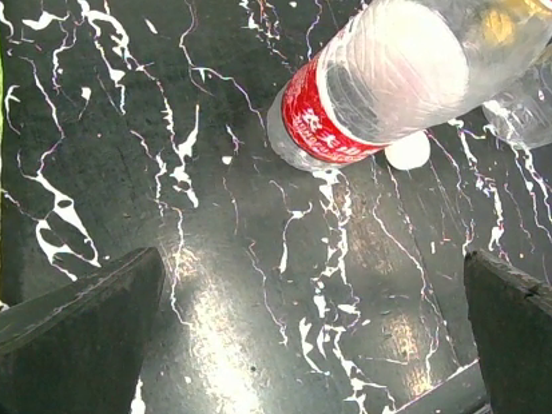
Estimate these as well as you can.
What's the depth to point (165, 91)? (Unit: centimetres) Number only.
32.5
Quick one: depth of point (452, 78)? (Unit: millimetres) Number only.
191
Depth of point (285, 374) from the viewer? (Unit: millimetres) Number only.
326
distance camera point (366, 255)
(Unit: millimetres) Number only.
357
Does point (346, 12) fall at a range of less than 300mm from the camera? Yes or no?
No
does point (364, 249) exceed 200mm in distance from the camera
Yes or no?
Yes
